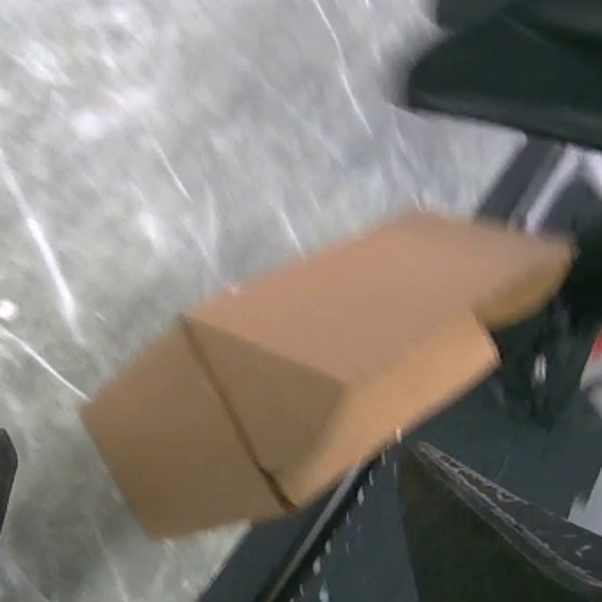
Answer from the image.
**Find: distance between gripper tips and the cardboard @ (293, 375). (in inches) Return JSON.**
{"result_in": 1.2}

